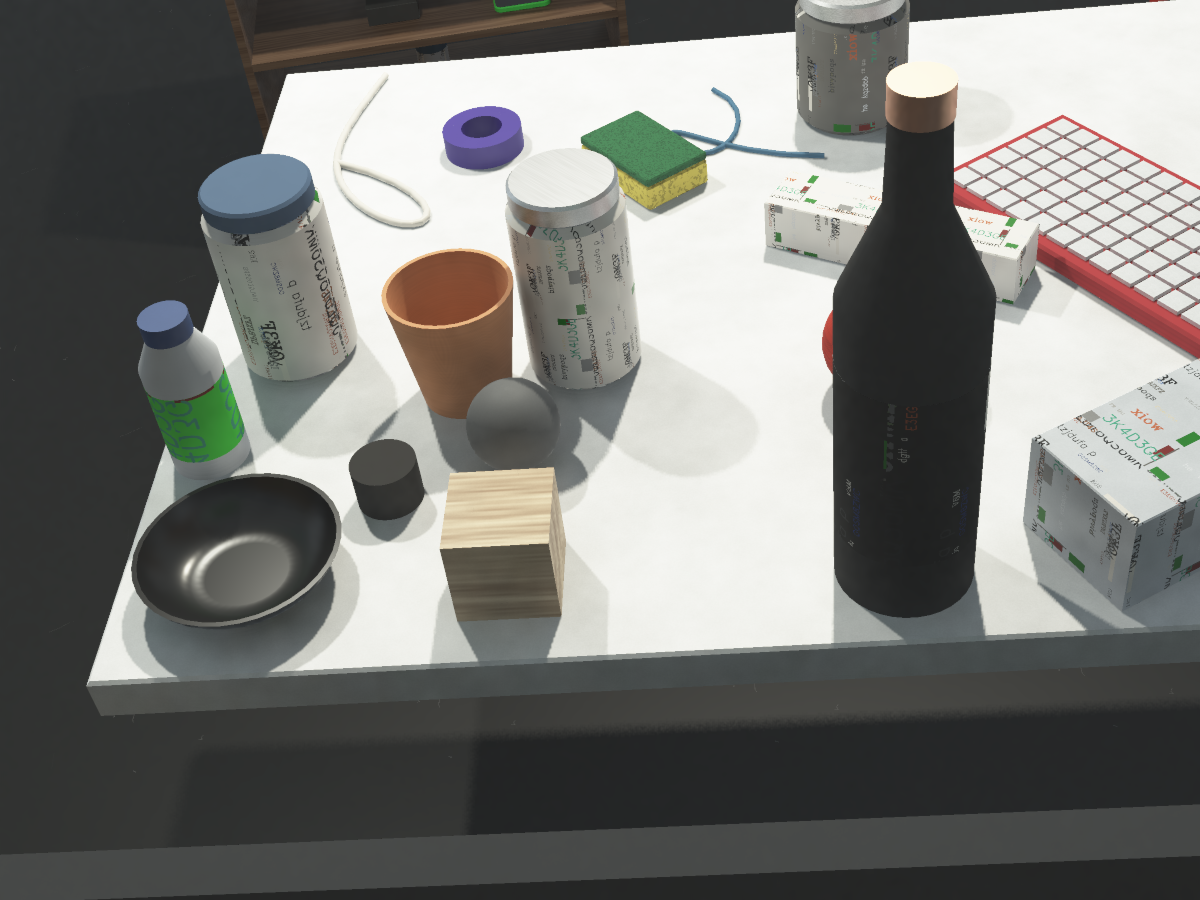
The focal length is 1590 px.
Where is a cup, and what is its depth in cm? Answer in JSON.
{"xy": [458, 347], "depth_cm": 95.4}
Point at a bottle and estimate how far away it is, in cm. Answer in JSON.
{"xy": [911, 370], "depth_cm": 73.2}
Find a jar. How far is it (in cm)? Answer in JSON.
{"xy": [278, 266], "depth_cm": 98.2}
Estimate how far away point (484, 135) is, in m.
1.252
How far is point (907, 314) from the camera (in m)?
0.718
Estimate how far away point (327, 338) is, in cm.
103.2
